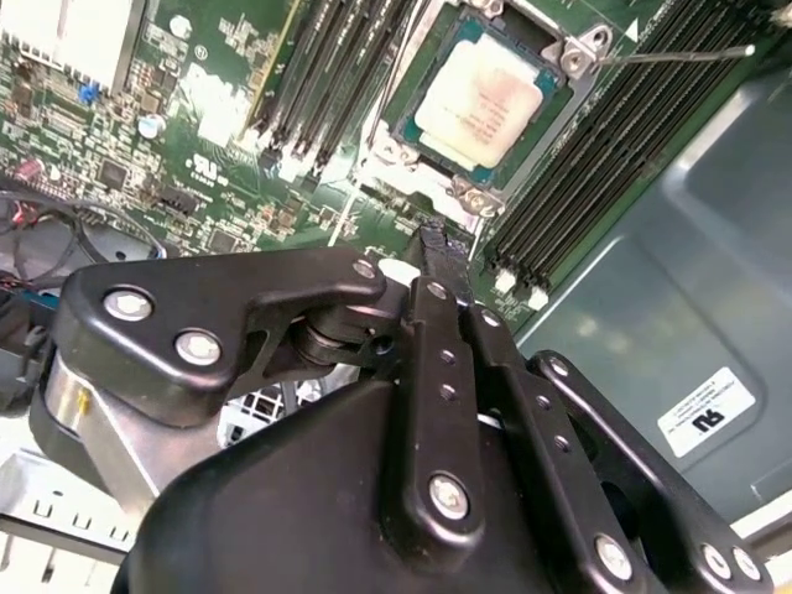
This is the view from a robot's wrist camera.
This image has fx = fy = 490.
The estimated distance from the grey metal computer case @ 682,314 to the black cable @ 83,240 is 279 mm.
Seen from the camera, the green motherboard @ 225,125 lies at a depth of 219 mm.
